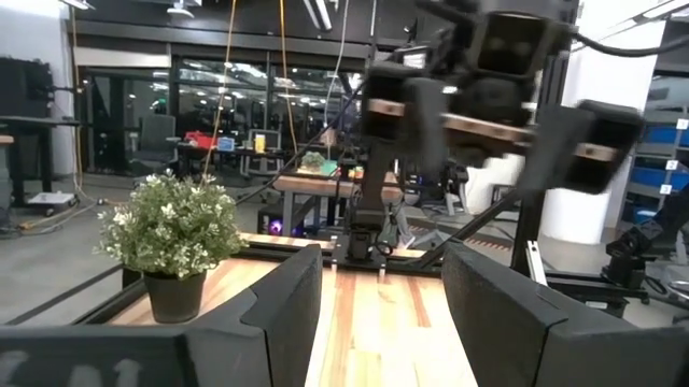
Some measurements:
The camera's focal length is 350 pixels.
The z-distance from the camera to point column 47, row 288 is 229.9 centimeters.
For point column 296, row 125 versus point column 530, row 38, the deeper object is point column 296, row 125.
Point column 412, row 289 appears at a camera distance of 76.8 centimeters.
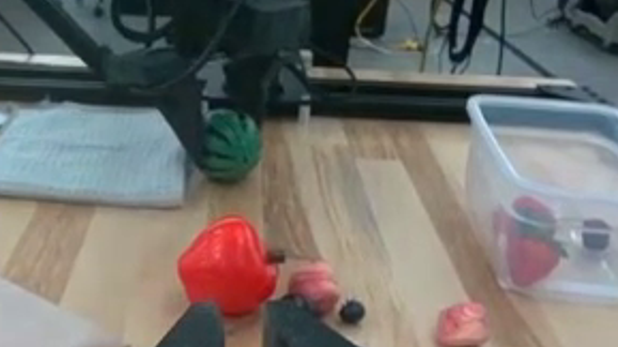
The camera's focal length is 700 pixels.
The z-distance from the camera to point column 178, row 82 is 50.1 centimeters.
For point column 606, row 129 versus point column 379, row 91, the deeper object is point column 379, row 91.
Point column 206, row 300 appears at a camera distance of 40.6 centimeters.
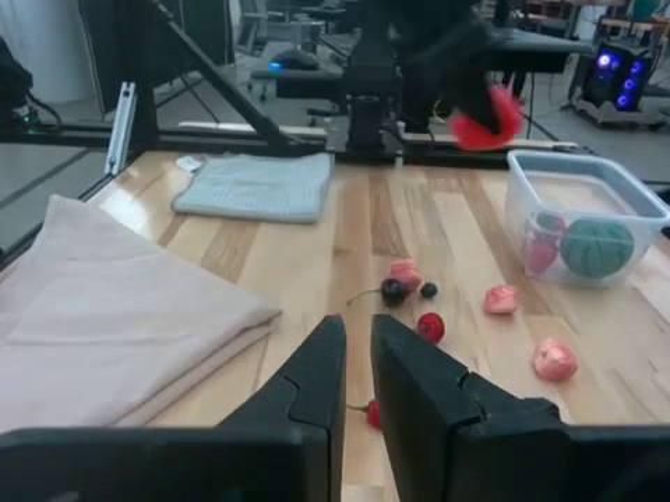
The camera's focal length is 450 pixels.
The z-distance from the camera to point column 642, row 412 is 32.0 centimeters.
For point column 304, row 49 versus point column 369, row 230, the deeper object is point column 304, row 49.
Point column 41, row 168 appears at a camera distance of 281.2 centimeters.
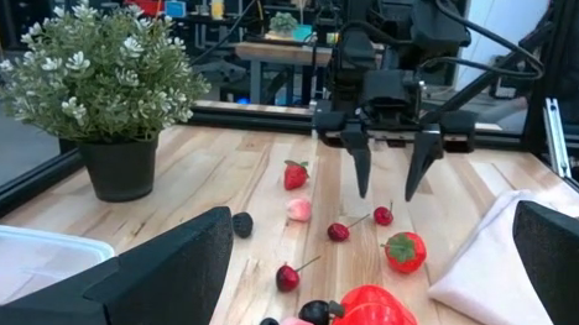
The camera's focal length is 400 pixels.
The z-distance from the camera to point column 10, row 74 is 44.3 centimeters.
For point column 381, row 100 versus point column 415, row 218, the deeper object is point column 415, row 218.
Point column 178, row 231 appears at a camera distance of 9.1 centimeters.
